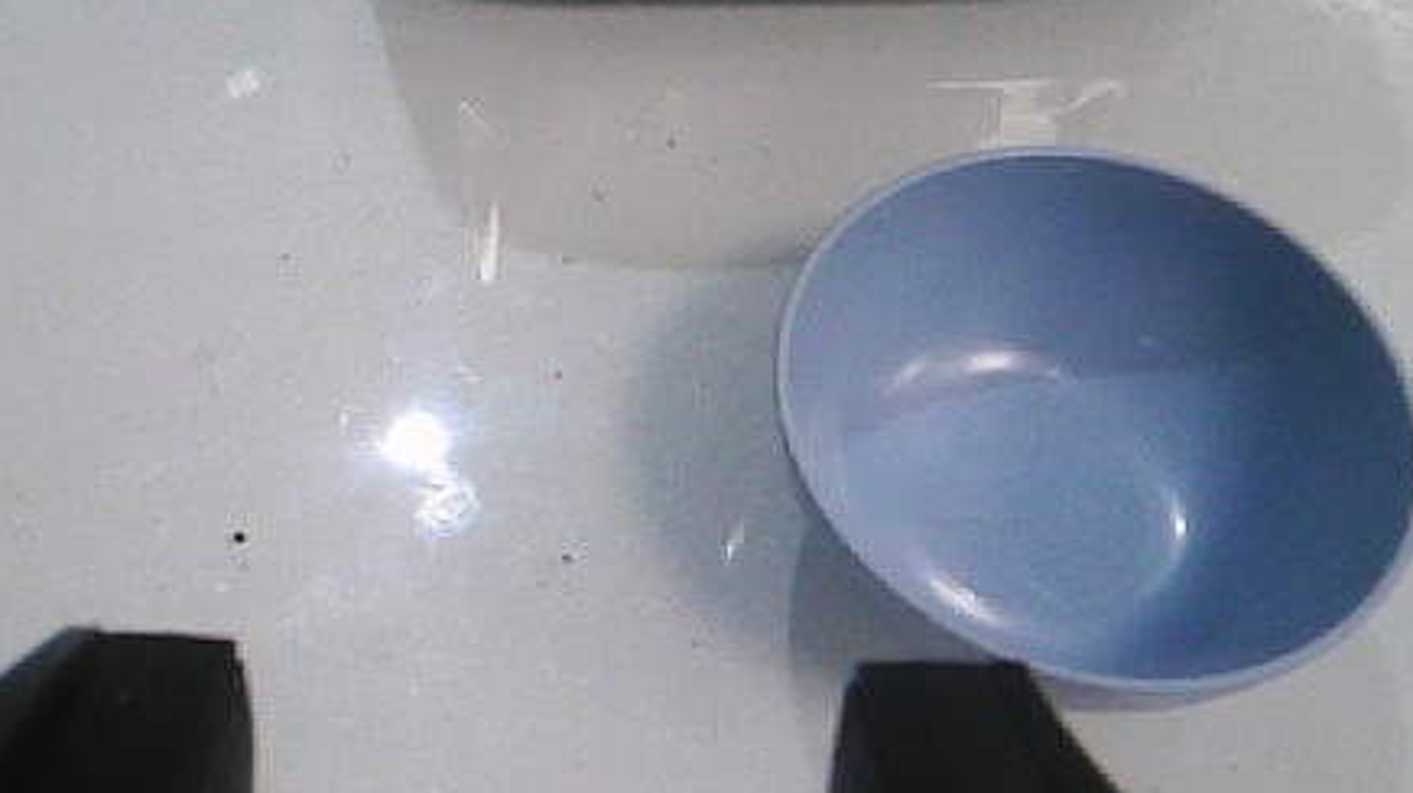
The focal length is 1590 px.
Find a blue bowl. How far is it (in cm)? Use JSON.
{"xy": [1093, 414], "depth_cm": 39.1}
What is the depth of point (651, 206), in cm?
43.4
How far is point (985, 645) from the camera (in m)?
0.349
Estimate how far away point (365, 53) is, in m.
0.463
